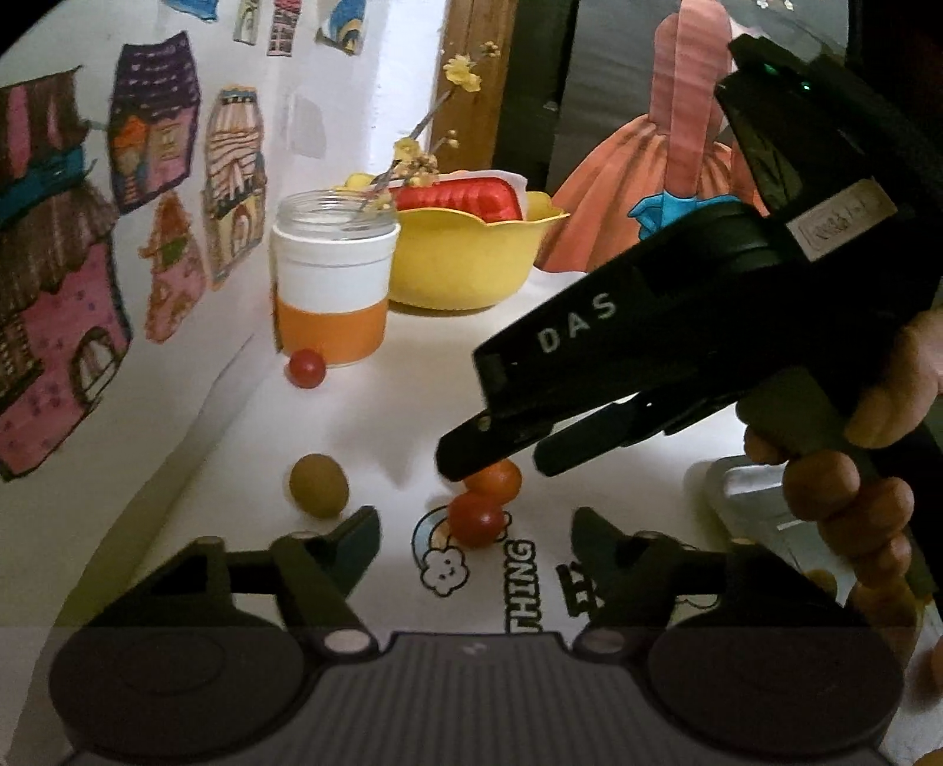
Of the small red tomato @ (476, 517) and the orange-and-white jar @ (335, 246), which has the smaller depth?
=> The small red tomato
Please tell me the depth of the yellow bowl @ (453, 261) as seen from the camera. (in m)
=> About 0.323 meters
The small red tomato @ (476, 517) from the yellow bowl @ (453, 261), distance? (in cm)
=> About 21.2 centimeters
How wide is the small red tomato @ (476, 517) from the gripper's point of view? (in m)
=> About 0.024 meters
